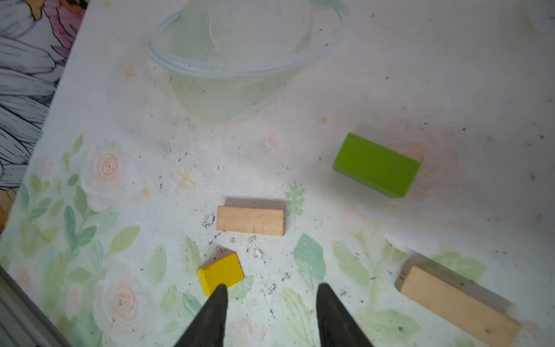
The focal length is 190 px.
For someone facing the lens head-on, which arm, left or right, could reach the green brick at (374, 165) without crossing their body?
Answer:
left
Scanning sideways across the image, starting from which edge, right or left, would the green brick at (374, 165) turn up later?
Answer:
left
